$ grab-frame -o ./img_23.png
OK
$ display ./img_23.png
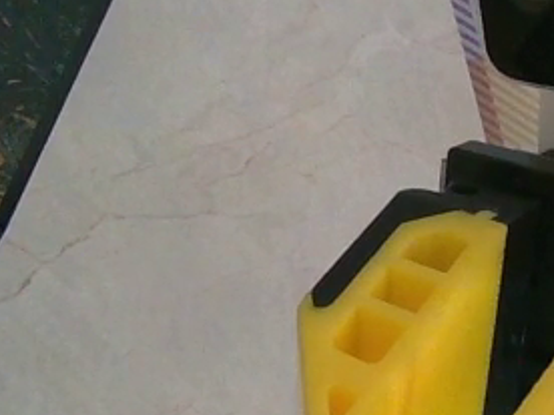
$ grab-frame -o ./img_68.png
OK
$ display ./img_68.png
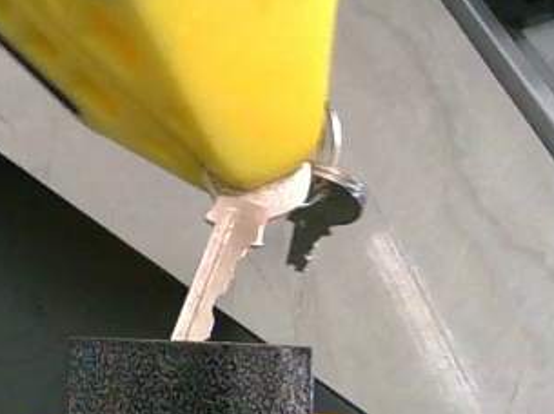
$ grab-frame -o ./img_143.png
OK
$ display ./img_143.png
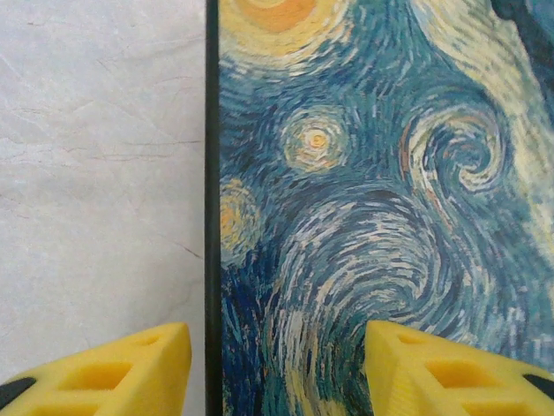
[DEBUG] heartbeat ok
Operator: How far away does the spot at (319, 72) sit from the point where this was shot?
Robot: 11.1 centimetres
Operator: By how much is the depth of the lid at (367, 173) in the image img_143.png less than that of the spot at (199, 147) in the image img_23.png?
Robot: 26.6 centimetres
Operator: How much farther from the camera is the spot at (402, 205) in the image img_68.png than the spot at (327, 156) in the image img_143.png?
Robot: 23.4 centimetres
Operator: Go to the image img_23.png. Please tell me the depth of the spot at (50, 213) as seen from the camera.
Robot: 30.4 centimetres
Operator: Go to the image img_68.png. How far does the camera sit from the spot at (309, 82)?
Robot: 10.0 centimetres
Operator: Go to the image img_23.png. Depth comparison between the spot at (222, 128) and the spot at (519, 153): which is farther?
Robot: the spot at (222, 128)
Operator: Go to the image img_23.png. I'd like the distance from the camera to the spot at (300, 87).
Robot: 44.6 centimetres
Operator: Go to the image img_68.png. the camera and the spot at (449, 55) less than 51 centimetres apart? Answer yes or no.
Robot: yes
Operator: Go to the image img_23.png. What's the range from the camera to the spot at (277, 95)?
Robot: 42.7 centimetres
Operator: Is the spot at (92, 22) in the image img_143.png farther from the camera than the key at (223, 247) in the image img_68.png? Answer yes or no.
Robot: yes
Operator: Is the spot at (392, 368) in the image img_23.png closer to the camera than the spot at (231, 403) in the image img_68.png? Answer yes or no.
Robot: no
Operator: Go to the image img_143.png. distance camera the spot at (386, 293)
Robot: 10.3 centimetres
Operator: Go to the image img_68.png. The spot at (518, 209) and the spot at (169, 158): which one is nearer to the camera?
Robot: the spot at (169, 158)
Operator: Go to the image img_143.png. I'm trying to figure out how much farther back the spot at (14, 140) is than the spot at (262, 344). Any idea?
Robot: 5.9 centimetres
